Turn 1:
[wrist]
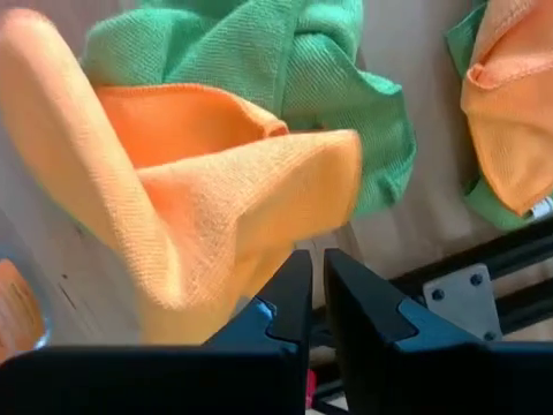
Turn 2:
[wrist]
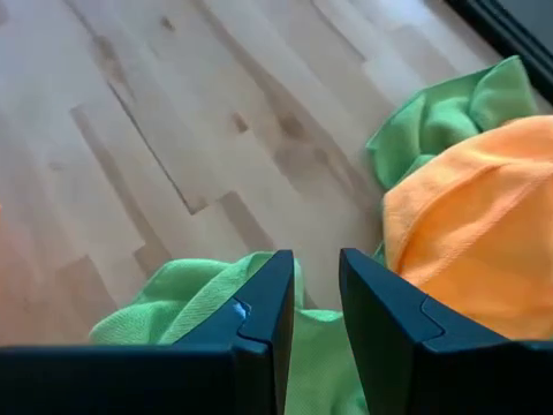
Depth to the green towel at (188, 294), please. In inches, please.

11.6 inches

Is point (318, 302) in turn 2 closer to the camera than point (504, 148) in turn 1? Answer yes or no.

no

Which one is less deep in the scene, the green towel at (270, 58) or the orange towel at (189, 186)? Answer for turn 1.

the orange towel

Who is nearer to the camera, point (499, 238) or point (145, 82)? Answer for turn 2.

point (499, 238)

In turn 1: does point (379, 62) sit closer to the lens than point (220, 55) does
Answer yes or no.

no

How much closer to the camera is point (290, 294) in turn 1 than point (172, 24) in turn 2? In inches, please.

12.6 inches

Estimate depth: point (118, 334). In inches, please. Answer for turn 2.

10.0 inches

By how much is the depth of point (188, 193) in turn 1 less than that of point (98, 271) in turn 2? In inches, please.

5.5 inches

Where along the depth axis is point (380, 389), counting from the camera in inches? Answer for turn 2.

3.0 inches

